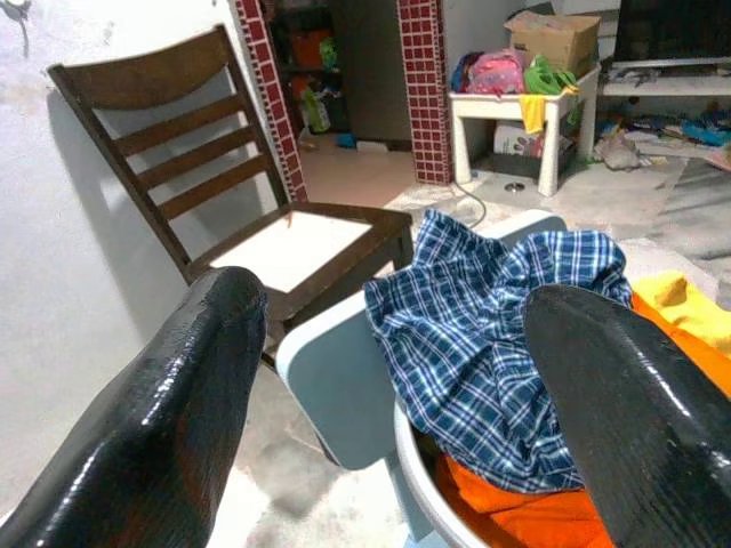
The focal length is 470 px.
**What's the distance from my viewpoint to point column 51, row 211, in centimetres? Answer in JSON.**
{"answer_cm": 90.6}

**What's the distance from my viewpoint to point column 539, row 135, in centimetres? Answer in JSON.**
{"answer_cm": 179.7}

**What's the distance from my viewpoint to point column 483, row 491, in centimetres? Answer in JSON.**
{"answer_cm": 37.8}

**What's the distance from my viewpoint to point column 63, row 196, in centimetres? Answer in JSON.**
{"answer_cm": 91.7}

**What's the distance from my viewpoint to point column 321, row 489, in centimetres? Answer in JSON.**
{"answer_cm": 100.6}

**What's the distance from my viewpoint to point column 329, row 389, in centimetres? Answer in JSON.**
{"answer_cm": 47.6}

